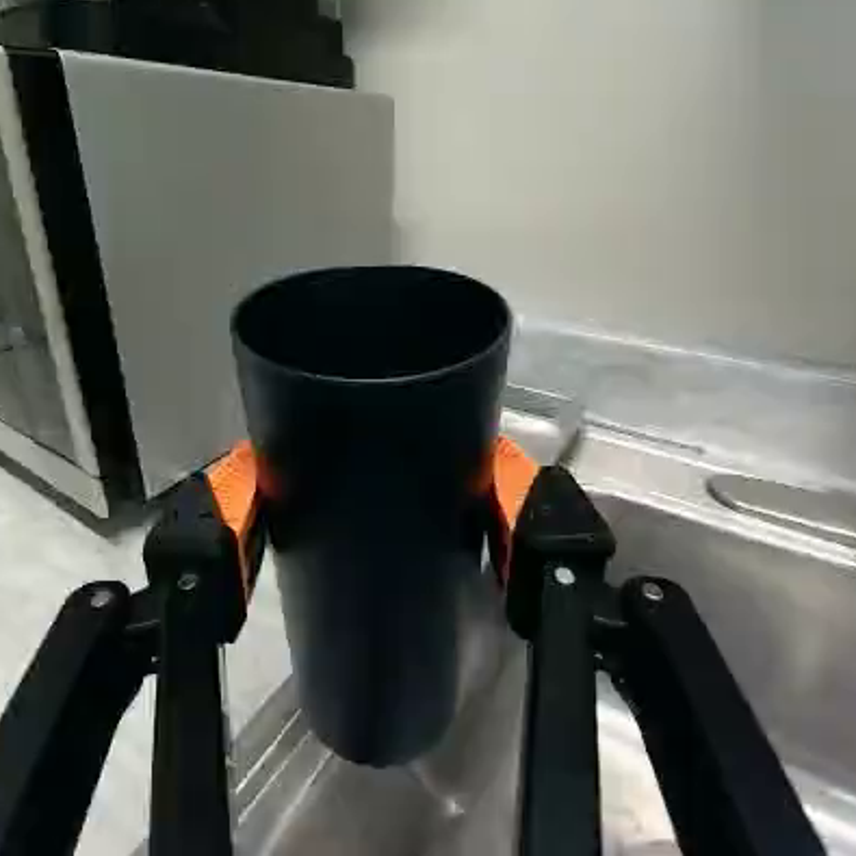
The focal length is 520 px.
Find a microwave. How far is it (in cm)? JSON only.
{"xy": [50, 222], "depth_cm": 28.9}
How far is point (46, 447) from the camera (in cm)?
38.6
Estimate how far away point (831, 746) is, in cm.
38.2
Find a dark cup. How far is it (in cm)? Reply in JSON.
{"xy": [362, 519], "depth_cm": 12.9}
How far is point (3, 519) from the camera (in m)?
0.41
